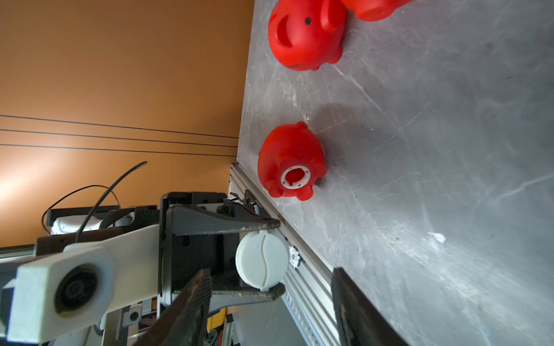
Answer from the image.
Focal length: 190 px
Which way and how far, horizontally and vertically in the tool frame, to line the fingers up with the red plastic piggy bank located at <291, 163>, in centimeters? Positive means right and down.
(2.6, 2.6)
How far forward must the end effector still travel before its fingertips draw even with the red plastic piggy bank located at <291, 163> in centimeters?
18.2
